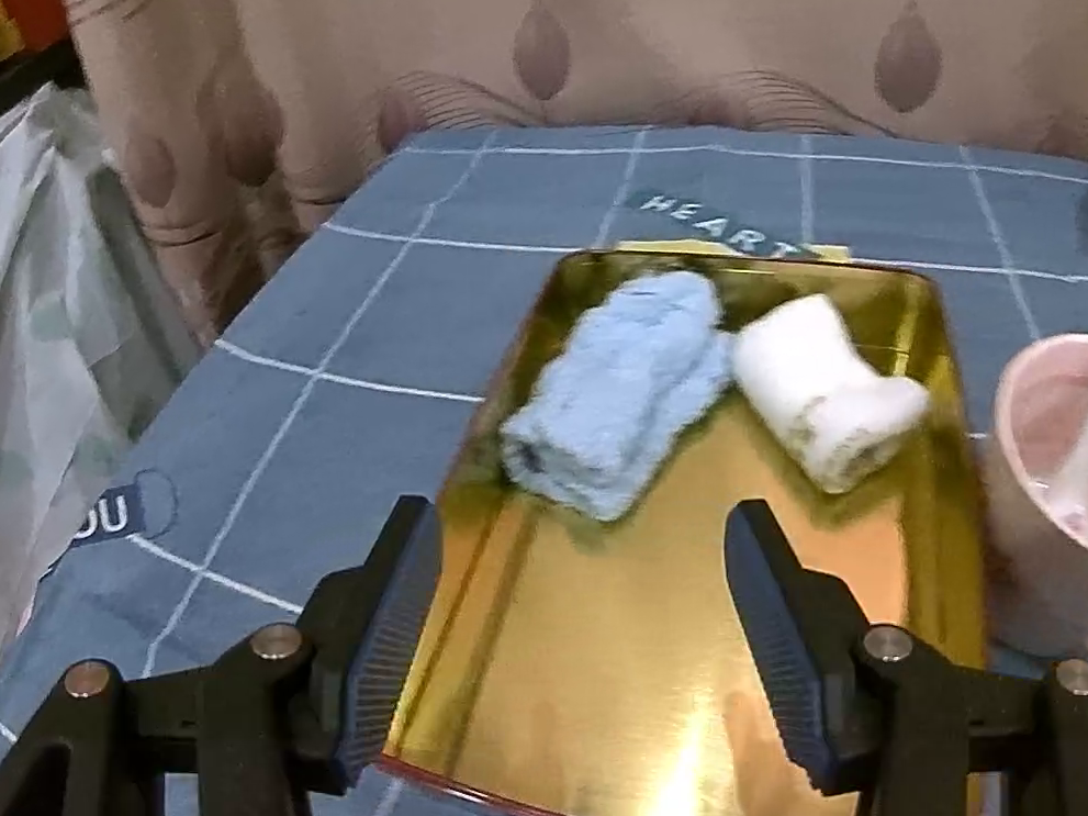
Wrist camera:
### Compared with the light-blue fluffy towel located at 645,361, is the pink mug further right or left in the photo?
Right

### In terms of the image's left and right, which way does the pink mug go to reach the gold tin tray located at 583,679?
Left

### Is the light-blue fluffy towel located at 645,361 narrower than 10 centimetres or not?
Yes

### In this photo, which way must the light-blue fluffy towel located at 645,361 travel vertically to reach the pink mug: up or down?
Down

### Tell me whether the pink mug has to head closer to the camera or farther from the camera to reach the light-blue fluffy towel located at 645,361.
Farther

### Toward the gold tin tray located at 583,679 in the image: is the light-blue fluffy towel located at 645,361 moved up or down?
Down

